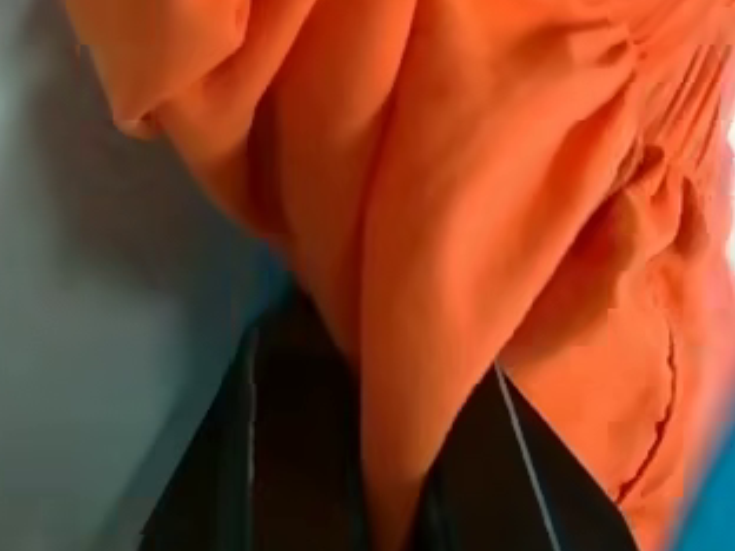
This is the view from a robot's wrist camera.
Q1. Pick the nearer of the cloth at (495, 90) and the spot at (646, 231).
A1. the cloth at (495, 90)

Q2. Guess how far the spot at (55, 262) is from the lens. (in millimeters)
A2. 86 mm

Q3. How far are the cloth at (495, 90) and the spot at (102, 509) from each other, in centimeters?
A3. 5.5 cm

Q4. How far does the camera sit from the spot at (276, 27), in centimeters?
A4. 6.8 cm

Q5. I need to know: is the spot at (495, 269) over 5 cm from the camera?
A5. yes

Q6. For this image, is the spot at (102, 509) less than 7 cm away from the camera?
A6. no

